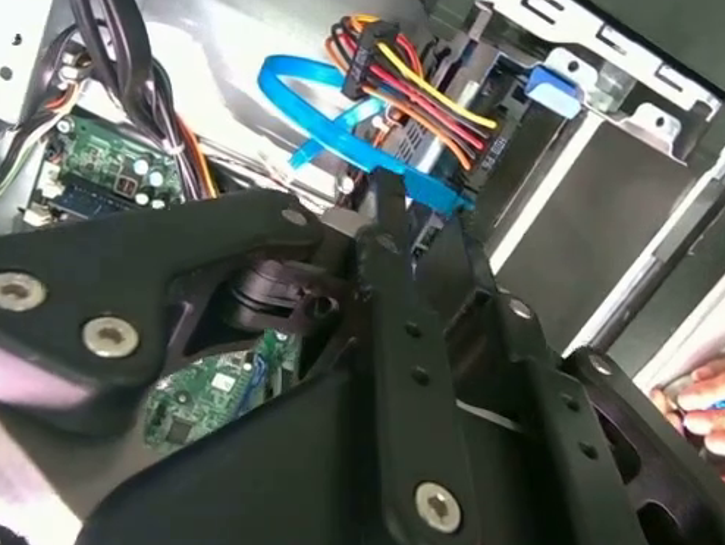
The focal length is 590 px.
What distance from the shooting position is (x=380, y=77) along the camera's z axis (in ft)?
0.591

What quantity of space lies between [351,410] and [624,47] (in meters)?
0.137

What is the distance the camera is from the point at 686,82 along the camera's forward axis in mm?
165

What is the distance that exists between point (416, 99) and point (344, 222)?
0.074m

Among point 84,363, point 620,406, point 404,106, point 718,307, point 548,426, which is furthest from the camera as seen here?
point 718,307

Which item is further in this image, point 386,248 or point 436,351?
point 386,248

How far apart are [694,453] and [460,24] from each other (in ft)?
0.379

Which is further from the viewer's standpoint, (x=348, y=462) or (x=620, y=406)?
(x=620, y=406)

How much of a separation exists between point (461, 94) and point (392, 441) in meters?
0.142

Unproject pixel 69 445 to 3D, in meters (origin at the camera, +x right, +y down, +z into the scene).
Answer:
(-0.033, 0.019, 0.066)

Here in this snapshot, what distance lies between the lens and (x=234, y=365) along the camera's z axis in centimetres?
38.9

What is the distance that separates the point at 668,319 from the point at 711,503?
0.123m

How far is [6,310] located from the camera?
2.56 inches

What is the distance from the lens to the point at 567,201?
0.935 ft

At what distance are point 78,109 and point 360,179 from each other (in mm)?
166

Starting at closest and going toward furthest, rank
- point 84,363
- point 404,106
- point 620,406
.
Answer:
point 84,363 → point 620,406 → point 404,106

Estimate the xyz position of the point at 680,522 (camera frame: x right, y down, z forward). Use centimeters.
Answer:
(5.1, 4.0, 9.2)

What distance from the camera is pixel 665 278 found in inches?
7.54

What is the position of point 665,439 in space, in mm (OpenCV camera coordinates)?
(53, 29, 101)

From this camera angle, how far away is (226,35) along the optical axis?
308 millimetres

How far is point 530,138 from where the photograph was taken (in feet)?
0.613

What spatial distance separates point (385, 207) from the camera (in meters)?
0.131

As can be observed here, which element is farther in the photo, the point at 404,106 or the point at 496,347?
the point at 404,106
